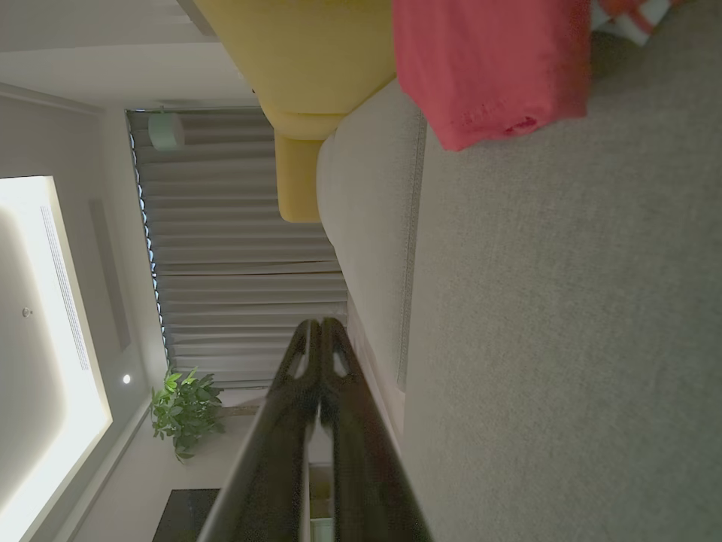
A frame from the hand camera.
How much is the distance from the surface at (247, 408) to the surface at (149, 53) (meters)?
Looks like 2.950 m.
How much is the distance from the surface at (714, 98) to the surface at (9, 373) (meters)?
Looks like 3.262 m.
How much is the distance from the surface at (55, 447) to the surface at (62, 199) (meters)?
Looks like 1.922 m.
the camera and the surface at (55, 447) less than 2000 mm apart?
no
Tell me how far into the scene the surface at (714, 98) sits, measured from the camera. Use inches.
Looks like 4.6 in.
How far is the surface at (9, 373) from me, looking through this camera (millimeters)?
Estimated at 2137 mm.
